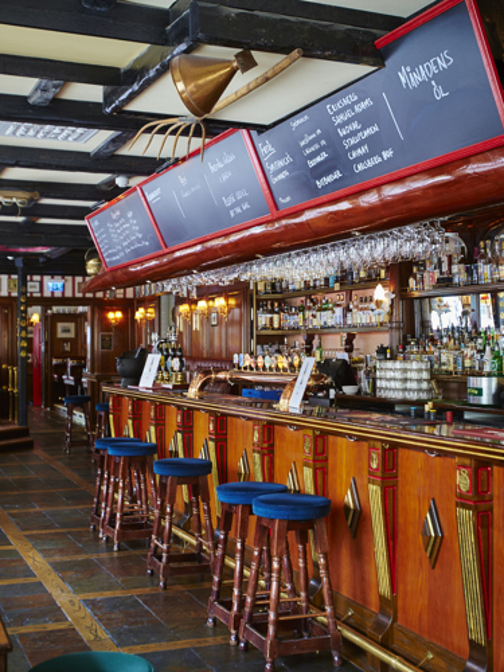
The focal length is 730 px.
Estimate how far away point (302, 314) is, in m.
9.770
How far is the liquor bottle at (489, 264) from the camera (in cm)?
675.0
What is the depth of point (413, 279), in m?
7.592
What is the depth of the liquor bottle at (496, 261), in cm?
671.7
